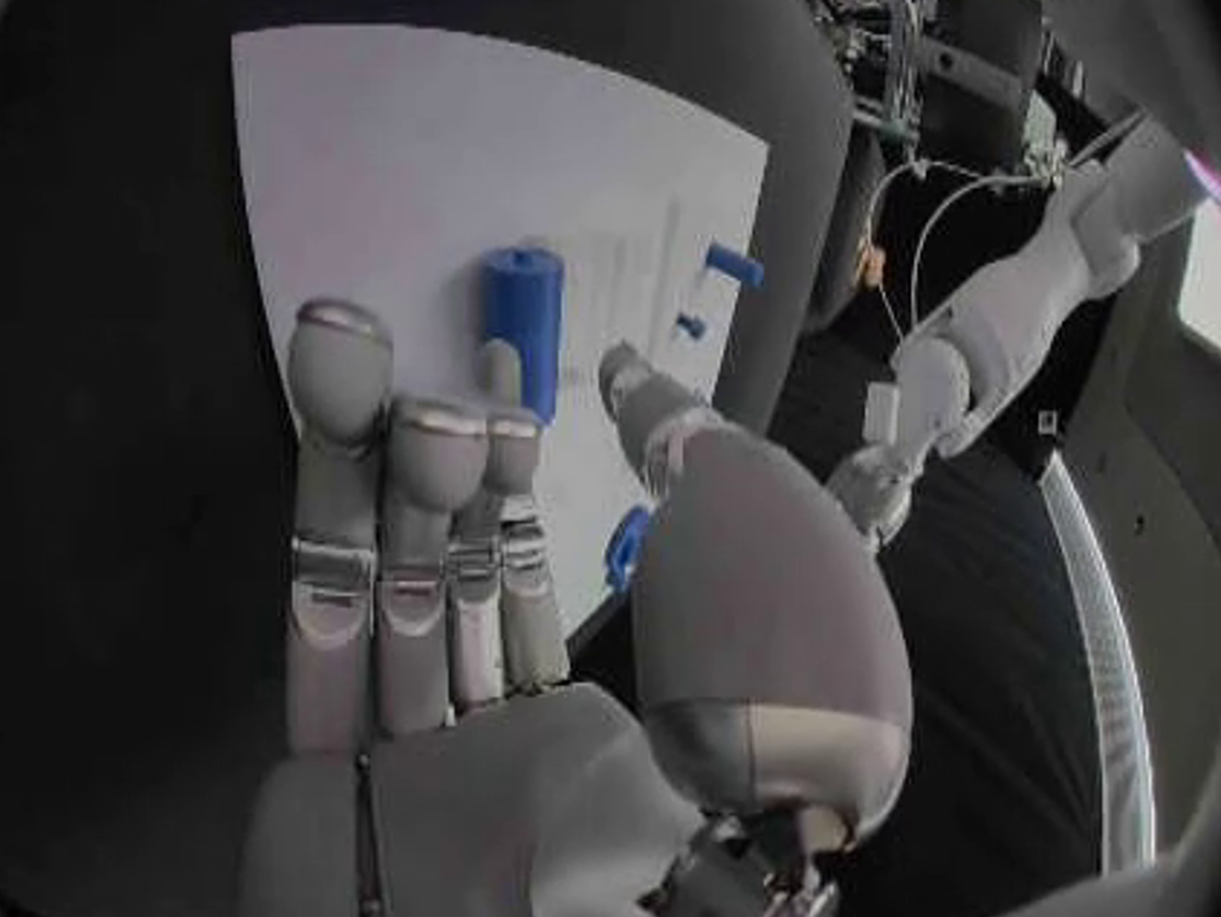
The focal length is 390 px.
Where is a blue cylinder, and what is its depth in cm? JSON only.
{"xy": [522, 290], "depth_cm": 13.1}
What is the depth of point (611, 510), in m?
0.327
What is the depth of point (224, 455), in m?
0.107
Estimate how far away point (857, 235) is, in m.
1.132
